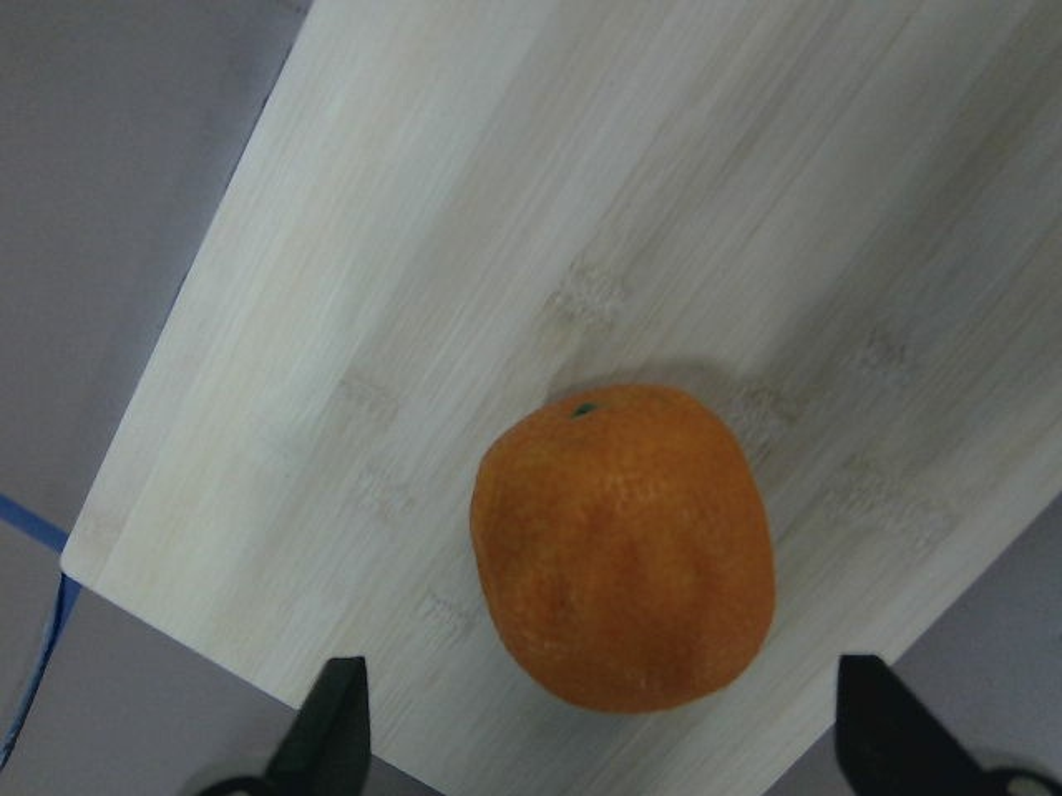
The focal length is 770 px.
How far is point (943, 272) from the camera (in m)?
0.20
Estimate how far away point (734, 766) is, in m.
0.25
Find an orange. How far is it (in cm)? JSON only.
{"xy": [621, 539], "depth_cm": 16.4}
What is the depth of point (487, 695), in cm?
25.3
